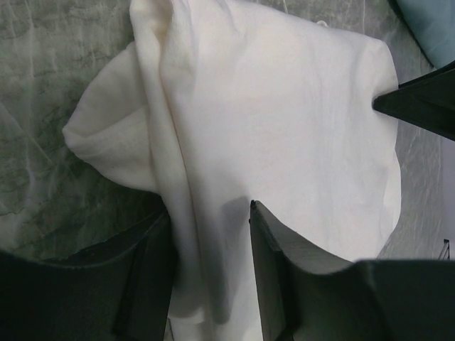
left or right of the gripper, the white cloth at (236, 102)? right
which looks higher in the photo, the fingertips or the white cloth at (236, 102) The white cloth at (236, 102)
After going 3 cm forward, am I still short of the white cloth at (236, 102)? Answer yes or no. Yes
